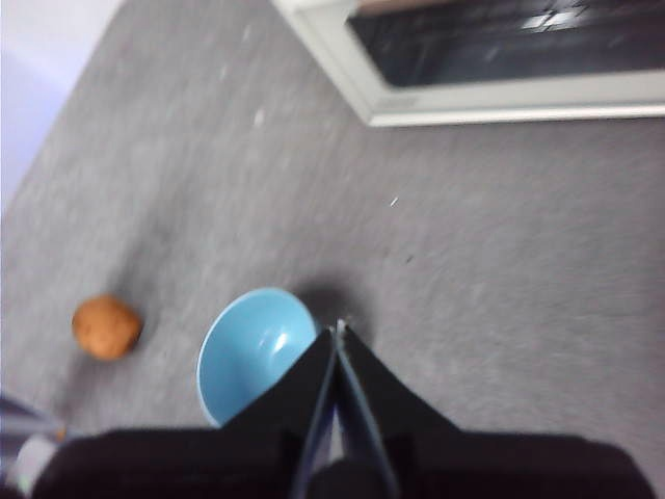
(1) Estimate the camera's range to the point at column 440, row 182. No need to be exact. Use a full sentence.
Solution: The distance between the lens and the point at column 440, row 182 is 17 inches.
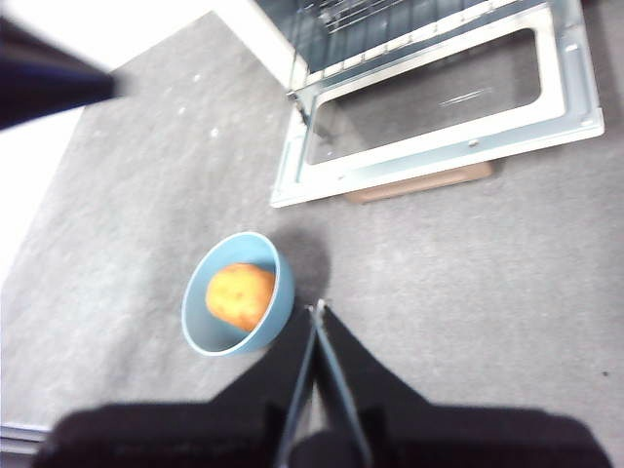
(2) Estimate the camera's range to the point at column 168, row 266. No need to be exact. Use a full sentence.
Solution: The distance between the lens and the point at column 168, row 266 is 23 inches.
